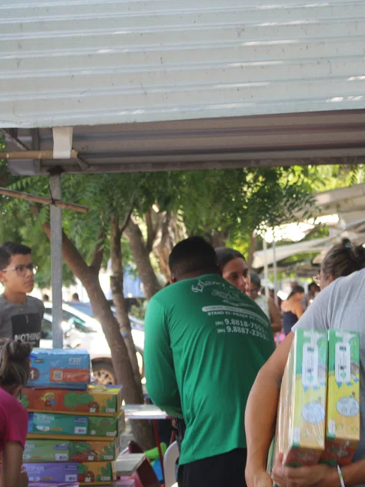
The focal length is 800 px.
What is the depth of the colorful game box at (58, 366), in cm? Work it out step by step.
Edges: (30, 367), (90, 369)
Actual size ≈ 33.6 cm
Size in pixels = √((90 − 30)² + (369 − 367)²) = 60 px
Depth = focal length × actual size ÷ size in pixels = 800 × 33.6 ÷ 60 = 448.0 cm
